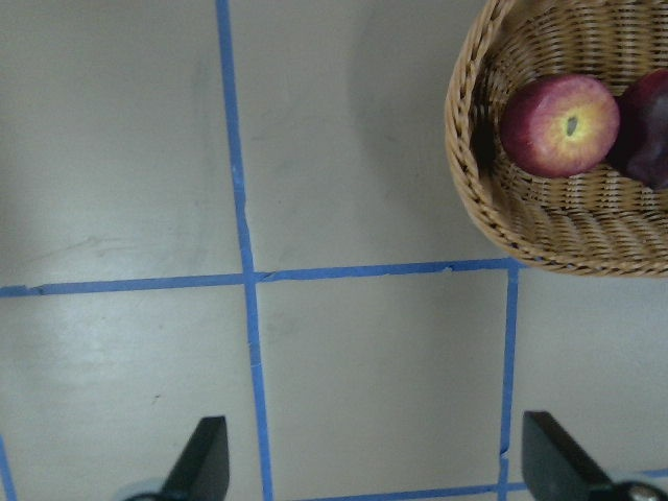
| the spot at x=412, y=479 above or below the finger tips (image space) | Below. |
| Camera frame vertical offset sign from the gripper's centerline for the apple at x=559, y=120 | Up. |
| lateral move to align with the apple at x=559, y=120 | 14.0 centimetres right. |
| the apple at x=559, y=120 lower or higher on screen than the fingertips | Higher. |
